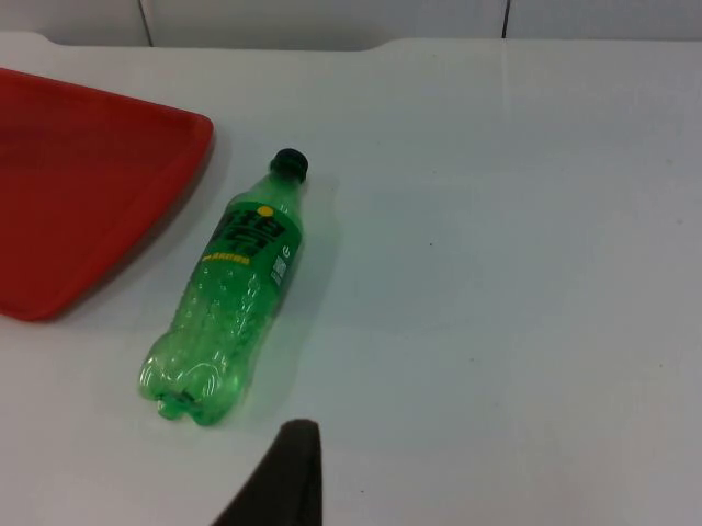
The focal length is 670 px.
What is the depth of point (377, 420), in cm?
43.0
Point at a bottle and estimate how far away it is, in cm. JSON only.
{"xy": [199, 367], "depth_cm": 40.6}
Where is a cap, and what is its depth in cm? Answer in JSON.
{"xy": [289, 161], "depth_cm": 54.5}
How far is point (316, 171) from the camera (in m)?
0.595
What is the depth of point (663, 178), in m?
0.569
